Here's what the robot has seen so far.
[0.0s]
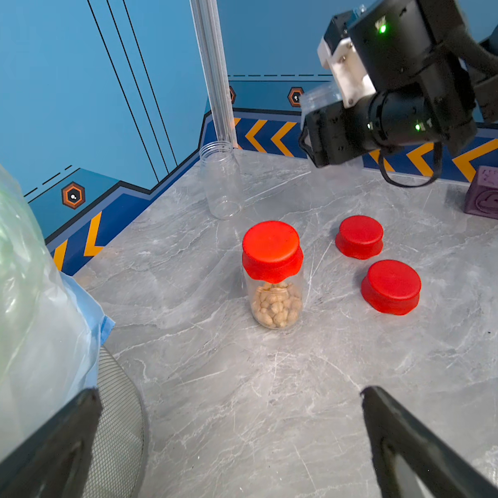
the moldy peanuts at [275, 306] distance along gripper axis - 8.5 inches
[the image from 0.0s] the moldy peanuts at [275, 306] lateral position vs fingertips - 2.1 inches to the right
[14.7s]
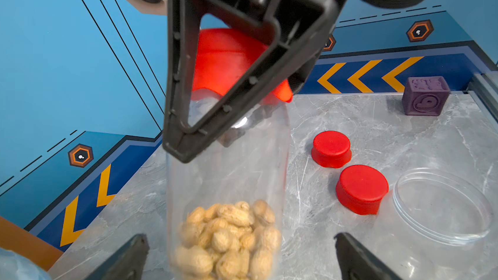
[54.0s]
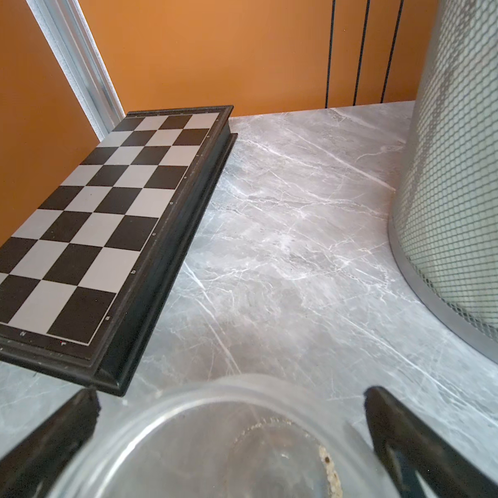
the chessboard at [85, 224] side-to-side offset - 5.2 inches to the left
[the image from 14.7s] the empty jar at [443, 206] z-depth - 6.6 inches
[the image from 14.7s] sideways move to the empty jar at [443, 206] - 6.7 inches to the right
